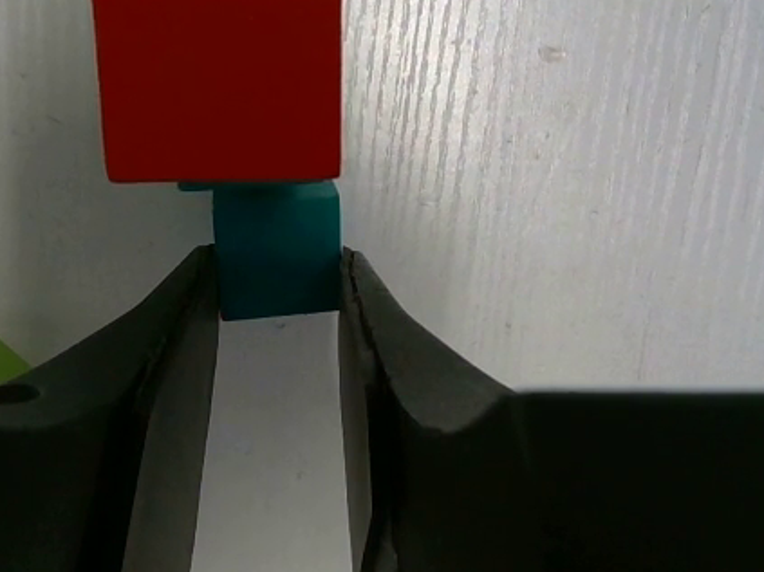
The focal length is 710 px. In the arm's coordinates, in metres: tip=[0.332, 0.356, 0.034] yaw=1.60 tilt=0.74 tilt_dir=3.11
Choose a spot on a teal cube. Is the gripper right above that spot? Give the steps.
Teal cube: pixel (280, 231)
Where the gripper would land: (281, 268)
Error right in the picture ≈ 0.000 m
Error up in the picture ≈ 0.010 m
Picture right, in the arm's axes = (cos(yaw), sin(yaw)) = (cos(1.60), sin(1.60)) = (-0.029, 1.000)
Picture up, in the arm's axes = (-sin(yaw), cos(yaw)) = (-1.000, -0.029)
Move = error right × picture right + error up × picture up = 0.000 × (-0.029, 1.000) + 0.010 × (-1.000, -0.029) = (-0.010, 0.000) m
Goal = tip + move = (0.332, 0.356) + (-0.010, 0.000) = (0.322, 0.356) m
Length of the move = √((-0.010)² + 0.000²) = 0.010 m
Lined up (within 0.02 m)? 0.010 < 0.02, so yes
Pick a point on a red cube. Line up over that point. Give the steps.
Red cube: pixel (215, 24)
Where the gripper would land: (281, 268)
Error right in the picture ≈ -0.008 m
Error up in the picture ≈ 0.045 m
Picture right, in the arm's axes = (cos(yaw), sin(yaw)) = (cos(1.60), sin(1.60)) = (-0.029, 1.000)
Picture up, in the arm's axes = (-sin(yaw), cos(yaw)) = (-1.000, -0.029)
Move = error right × picture right + error up × picture up = -0.008 × (-0.029, 1.000) + 0.045 × (-1.000, -0.029) = (-0.045, -0.009) m
Goal = tip + move = (0.332, 0.356) + (-0.045, -0.009) = (0.287, 0.347) m
Length of the move = √((-0.045)² + (-0.009)²) = 0.046 m
Lined up before the move (within 0.02 m)? 0.046 ≥ 0.02, so no
